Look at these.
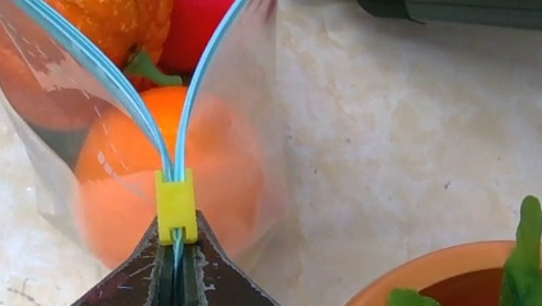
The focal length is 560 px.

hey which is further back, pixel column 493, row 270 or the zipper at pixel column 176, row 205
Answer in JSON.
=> {"answer": "pixel column 493, row 270"}
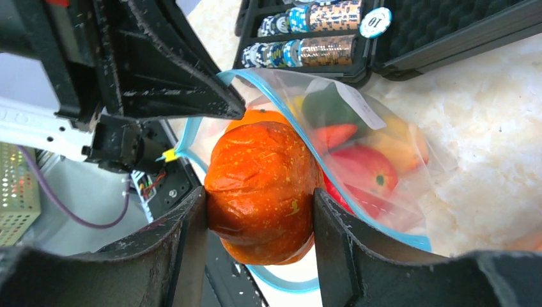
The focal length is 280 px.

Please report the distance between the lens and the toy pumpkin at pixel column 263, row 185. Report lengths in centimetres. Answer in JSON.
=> {"answer_cm": 12.4}
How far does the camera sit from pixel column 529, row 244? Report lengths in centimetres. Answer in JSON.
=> {"answer_cm": 27.6}
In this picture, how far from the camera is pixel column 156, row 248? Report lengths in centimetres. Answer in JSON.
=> {"answer_cm": 7.2}
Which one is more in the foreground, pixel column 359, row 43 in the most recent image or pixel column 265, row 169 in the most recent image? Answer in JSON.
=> {"answer": "pixel column 265, row 169 in the most recent image"}
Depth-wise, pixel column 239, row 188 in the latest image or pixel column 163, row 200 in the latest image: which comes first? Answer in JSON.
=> {"answer": "pixel column 239, row 188 in the latest image"}
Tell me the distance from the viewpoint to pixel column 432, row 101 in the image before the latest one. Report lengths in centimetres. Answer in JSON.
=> {"answer_cm": 39.8}
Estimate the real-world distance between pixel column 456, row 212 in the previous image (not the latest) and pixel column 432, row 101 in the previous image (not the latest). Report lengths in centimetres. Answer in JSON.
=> {"answer_cm": 7.8}
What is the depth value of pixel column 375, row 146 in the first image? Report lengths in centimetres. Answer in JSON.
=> {"answer_cm": 37.8}
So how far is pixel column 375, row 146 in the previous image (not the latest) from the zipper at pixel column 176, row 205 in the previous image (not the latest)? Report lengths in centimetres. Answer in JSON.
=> {"answer_cm": 27.6}
